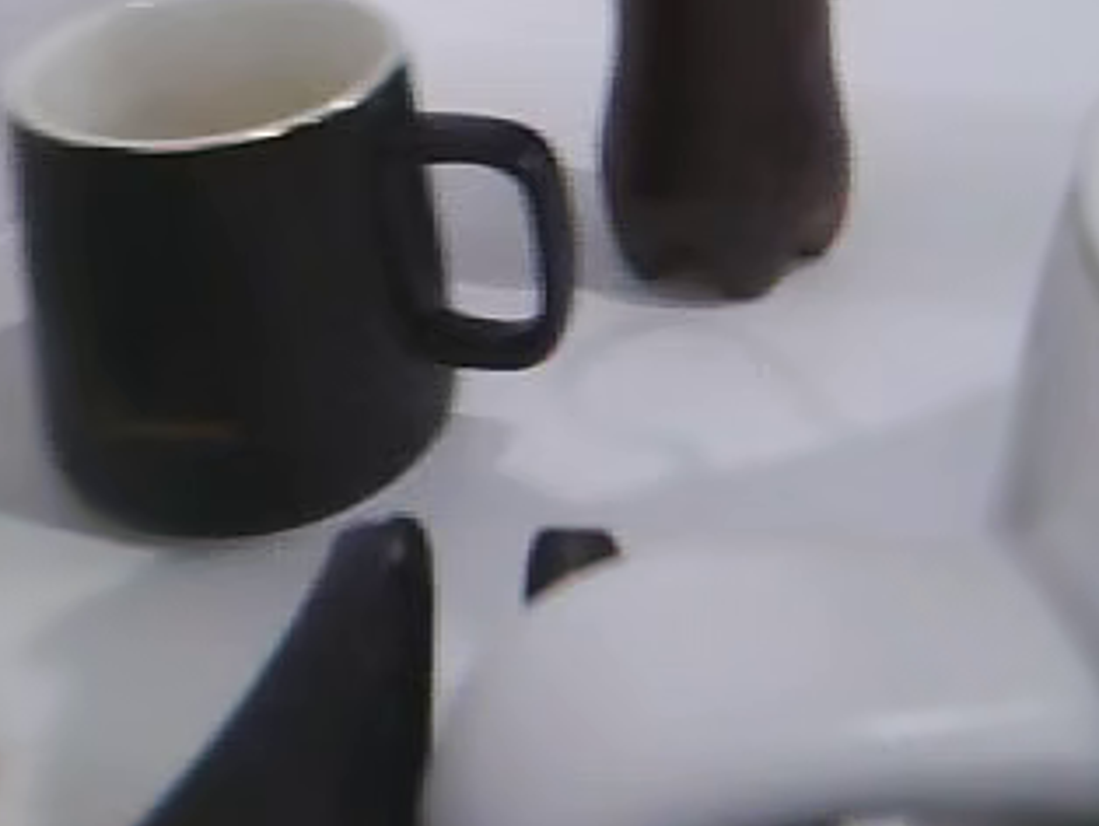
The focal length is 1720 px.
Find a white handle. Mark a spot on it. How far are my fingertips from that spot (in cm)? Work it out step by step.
Where the fingertips would meet: at (474, 698), depth ≈ 12.0 cm
White handle: at (785, 719), depth ≈ 7.2 cm
Forward = object depth - fingertip depth = 7.2 - 12.0 = -4.8 cm
Right of the fingertips ≈ 1.2 cm
Down from the fingertips ≈ -1.3 cm
Distance = √(forward² + right² + down²) = √((-4.8)² + 1.2² + (-1.3)²) = 5.1 cm
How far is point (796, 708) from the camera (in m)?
0.072
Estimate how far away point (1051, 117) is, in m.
0.481
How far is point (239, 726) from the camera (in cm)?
9.0
